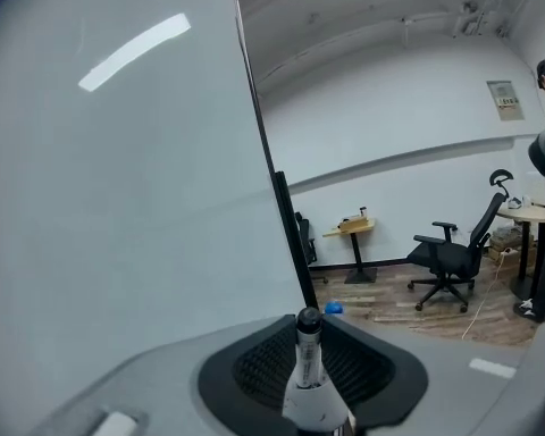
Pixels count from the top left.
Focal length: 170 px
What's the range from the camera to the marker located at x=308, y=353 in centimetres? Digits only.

9.4

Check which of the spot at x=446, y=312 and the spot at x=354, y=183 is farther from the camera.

spot at x=354, y=183

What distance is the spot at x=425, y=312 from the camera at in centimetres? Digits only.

98.9

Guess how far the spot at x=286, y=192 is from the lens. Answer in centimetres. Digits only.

32.6

